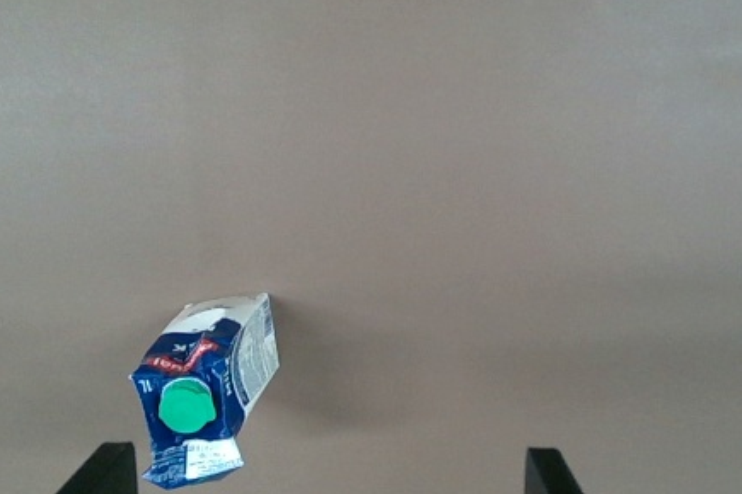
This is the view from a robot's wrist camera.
1. What left-right shift would put the TCP in line with the green cap? Answer in a sentence.
Lining my fingers up with the green cap takes a sideways move of 10.7 centimetres to the left.
